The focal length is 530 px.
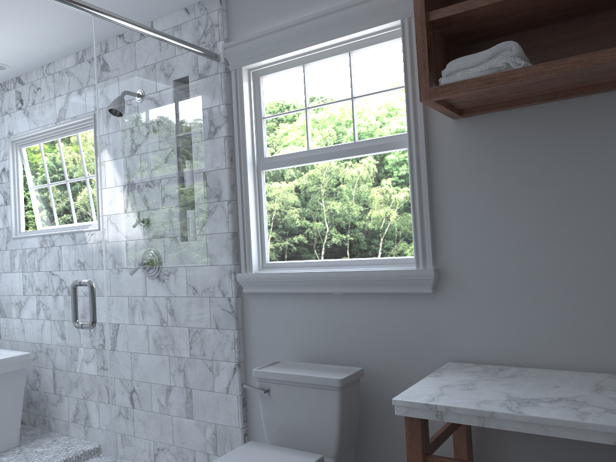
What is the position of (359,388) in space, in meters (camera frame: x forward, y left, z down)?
(2.20, -0.21, 0.65)

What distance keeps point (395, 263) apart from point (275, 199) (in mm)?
13097

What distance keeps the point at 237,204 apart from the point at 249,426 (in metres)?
1.11

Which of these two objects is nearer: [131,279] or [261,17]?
[261,17]

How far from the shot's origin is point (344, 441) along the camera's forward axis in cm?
212

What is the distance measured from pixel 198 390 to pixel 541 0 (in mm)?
4225

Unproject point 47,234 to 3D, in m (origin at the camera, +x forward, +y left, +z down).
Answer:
(5.31, 2.60, 0.03)

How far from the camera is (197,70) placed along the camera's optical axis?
21.3ft

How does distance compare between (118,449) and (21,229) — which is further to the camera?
(21,229)

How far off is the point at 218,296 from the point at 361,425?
3.22 metres

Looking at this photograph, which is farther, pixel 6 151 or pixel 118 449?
pixel 6 151

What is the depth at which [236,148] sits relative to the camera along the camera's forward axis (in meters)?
2.66

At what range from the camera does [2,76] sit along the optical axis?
604 cm

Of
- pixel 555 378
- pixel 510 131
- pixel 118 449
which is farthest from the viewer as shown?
pixel 118 449

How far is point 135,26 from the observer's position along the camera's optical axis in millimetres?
2260

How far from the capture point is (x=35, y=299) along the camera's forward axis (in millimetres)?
5090

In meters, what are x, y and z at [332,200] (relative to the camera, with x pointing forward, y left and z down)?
(14.97, -0.68, -0.87)

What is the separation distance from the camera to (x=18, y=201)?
5600 millimetres

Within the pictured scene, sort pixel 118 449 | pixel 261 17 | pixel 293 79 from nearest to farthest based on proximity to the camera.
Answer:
pixel 261 17, pixel 118 449, pixel 293 79

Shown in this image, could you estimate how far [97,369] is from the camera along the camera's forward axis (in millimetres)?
4728

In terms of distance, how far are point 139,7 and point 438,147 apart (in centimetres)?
178

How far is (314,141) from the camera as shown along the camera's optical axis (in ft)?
50.8

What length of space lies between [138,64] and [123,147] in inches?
45.9
